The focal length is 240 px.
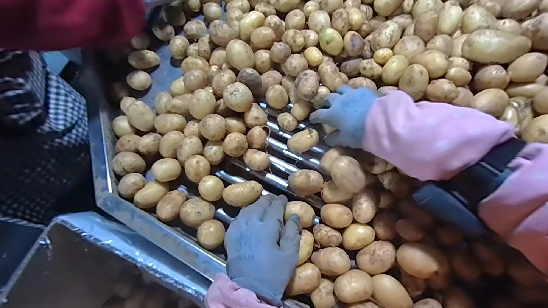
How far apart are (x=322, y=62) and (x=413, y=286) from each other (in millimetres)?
383

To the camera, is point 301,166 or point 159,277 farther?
point 301,166

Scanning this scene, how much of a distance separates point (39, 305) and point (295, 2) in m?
0.715

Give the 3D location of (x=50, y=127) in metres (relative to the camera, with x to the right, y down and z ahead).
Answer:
(-0.521, -0.061, 0.548)

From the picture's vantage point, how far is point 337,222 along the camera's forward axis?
1.140 ft

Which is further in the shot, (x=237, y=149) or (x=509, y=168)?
(x=237, y=149)

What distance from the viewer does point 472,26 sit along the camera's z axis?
16.24 inches

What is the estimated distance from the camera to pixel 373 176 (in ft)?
1.266

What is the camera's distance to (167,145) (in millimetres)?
402

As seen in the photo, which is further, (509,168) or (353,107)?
(353,107)

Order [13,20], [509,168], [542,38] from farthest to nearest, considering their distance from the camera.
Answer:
[542,38]
[13,20]
[509,168]

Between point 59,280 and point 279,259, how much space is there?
14.90 inches

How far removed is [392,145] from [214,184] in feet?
0.857

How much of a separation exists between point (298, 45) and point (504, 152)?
336 millimetres

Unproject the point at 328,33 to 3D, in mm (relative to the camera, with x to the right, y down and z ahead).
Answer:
(100, -219, 430)

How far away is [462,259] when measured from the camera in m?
0.334

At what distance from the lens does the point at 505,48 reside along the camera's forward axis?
0.346 metres

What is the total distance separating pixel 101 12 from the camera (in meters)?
0.338

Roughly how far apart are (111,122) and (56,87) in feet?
1.151

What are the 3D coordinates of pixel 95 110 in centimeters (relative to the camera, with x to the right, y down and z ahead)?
(-32.0, -7.9, 42.4)

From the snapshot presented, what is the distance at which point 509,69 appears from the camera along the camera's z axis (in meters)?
0.358

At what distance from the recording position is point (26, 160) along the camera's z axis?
1.665ft

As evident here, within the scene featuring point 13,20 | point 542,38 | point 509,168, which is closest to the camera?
point 509,168
